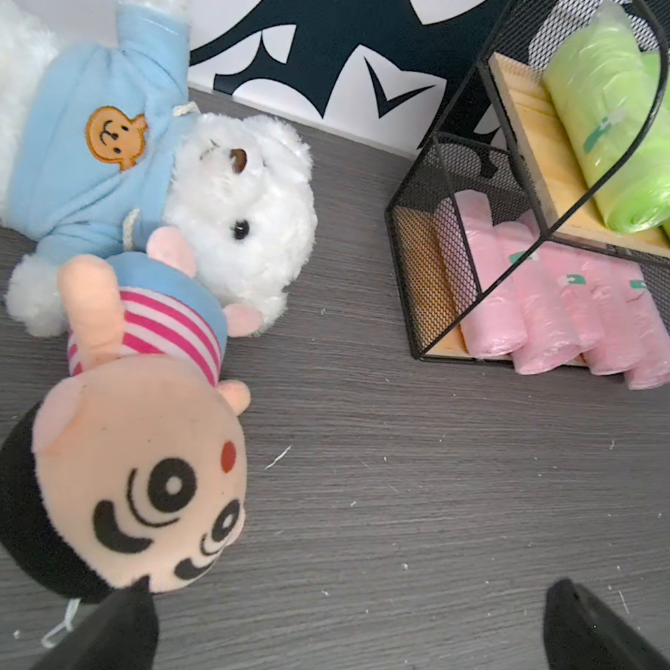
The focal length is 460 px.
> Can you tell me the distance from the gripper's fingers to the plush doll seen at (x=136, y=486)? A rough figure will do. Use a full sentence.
From the end effector fingertips to the plush doll seen at (x=136, y=486) it is 12 centimeters.
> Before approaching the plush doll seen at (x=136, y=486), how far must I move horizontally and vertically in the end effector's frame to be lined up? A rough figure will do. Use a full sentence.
Aligning the claw with the plush doll seen at (x=136, y=486) in the end effector's frame takes 8 centimeters to the left and 4 centimeters down.
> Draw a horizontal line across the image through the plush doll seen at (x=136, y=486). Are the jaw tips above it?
No.
